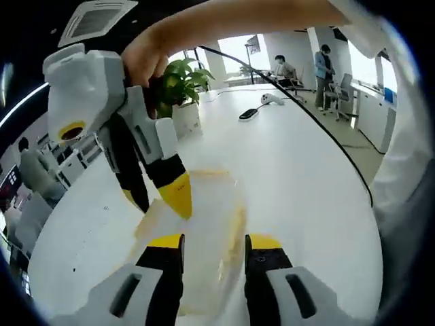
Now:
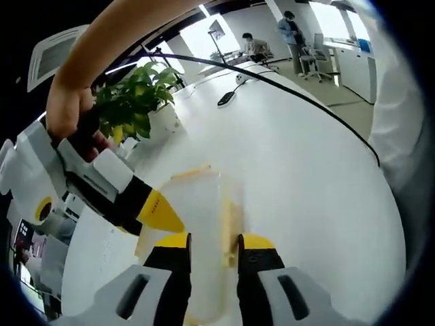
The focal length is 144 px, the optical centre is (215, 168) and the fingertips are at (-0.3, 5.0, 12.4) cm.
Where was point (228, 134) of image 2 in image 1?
[244, 147]
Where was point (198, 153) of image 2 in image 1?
[212, 156]
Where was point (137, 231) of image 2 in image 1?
[145, 208]
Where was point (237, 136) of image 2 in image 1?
[253, 151]
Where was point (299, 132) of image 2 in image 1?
[310, 162]
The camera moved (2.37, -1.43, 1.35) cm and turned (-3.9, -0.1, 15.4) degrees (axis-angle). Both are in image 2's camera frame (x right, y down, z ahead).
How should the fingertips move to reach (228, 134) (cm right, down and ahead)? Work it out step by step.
In image 1: (244, 147)
Lens distortion: small
Corrected for the turn = (244, 147) rotated by (3.9, 0.1, -15.4) degrees = (237, 130)
Parallax in x = 237 - 228 = 9 px, too small to triangulate
Estimated depth: about 35.2 cm
Right of the camera: about 3.3 cm
Down from the camera: about -8.6 cm
Offset = (right, down, depth) - fingertips = (3.3, -8.6, 35.2) - (-0.3, 5.0, 12.4) = (3.6, -13.6, 22.8) cm
If I closed now, would that point be between the fingertips? no
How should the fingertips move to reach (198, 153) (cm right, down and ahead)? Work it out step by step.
In image 1: (212, 156)
Lens distortion: small
Corrected for the turn = (212, 156) rotated by (3.9, 0.1, -15.4) degrees = (208, 147)
Parallax in x = 208 - 198 = 10 px
Pixels from centre = 208 - 215 = -7 px
Depth = (focal length * move right - pixels from centre * move ahead) / parallax = (144 * 2.37 - (-7) * 1.35) / 10 = (341.28 - (-9.45)) / 10 = 350.73 / 10 = 35.1 cm
Right of the camera = (x - centre x) * depth / focal length = (198 - 215) * 35.1 / 144 = -4.1 cm
Down from the camera = (y - centre y) * depth / focal length = (153 - 168) * 35.1 / 144 = -3.7 cm
Offset = (right, down, depth) - fingertips = (-4.1, -3.7, 35.1) - (-0.3, 5.0, 12.4) = (-3.8, -8.7, 22.7) cm
If I closed now, would that point be between the fingertips? no
